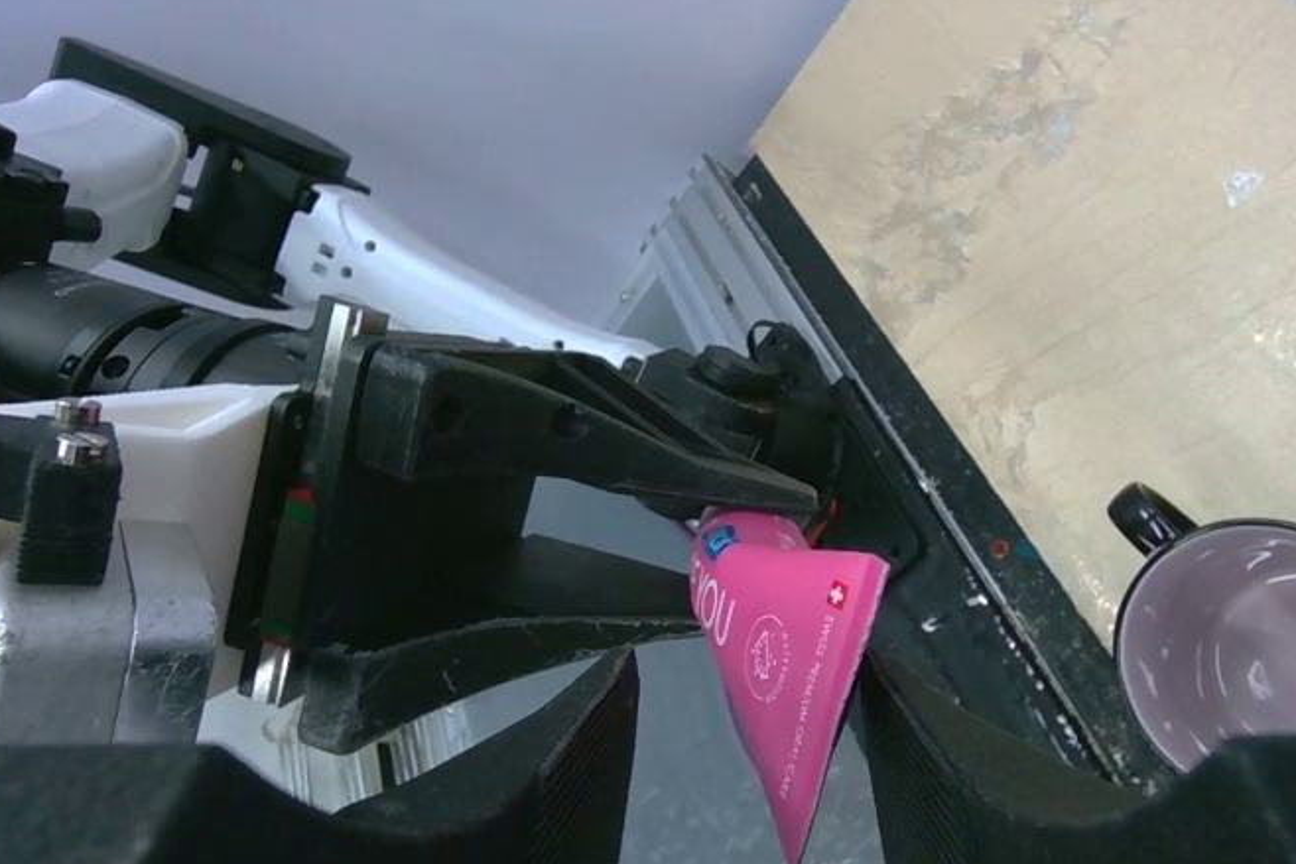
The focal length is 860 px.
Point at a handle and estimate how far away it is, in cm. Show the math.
Position in the image: (1145, 516)
Edges: (1119, 494), (1172, 541)
Apparent size = √((1172 − 1119)² + (541 − 494)²) = 71 px
Actual size ≈ 2.5 cm
Distance = focal length × actual size / apparent size = 860 × 2.5 / 71 = 30.3 cm
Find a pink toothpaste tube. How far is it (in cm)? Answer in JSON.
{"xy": [786, 597], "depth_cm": 12.8}
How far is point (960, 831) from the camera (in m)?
0.07
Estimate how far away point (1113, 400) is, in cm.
40.8
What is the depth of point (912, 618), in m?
0.46
